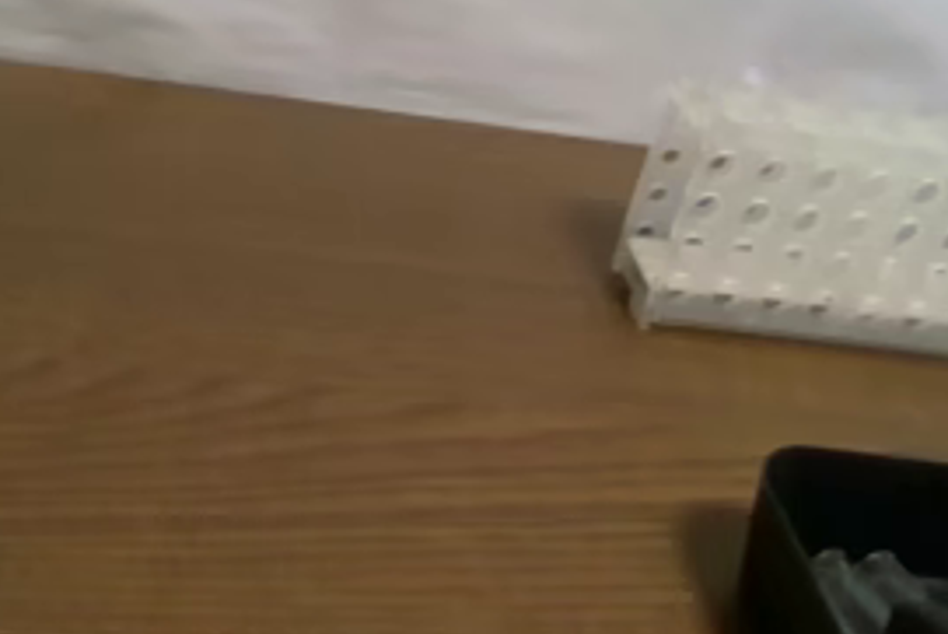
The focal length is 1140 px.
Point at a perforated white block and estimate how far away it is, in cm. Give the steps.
Pixel: (865, 229)
Edge pixels: (844, 340), (870, 117)
Size in pixels = √((870 − 844)² + (340 − 117)²) = 225 px
Actual size ≈ 9.7 cm
Distance = focal length × actual size ÷ size in pixels = 1140 × 9.7 ÷ 225 = 49.1 cm
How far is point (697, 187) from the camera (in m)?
0.463
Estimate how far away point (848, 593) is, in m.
0.347
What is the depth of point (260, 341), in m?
0.432
